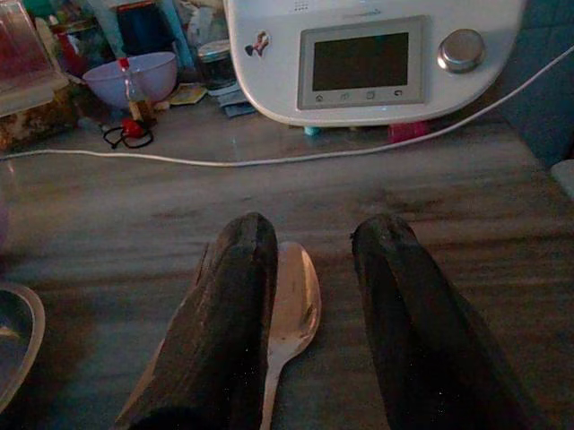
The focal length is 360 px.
what's the gap in depth from the spoon at pixel (292, 309) to pixel (100, 128)
[millimeters] Answer in JSON. Answer: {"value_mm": 314}
Let me check the distance from pixel (260, 105) to the spoon at pixel (292, 309). [millimeters] Answer in JSON. Answer: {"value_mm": 238}
Is distance camera to pixel (160, 117) smaller than 380mm? Answer in JSON. Answer: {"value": false}
Find out if pixel (93, 305) is farther than 99mm from the camera
Answer in JSON. Answer: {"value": true}
How far is it from pixel (100, 128) over to pixel (160, 117) (millimeters)? Answer in JSON. Answer: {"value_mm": 82}
Estimate the distance from the camera to pixel (260, 105). [millimeters] Answer in JSON. Answer: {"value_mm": 361}
distance camera pixel (26, 207)
[millimeters] Answer in JSON. Answer: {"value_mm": 343}
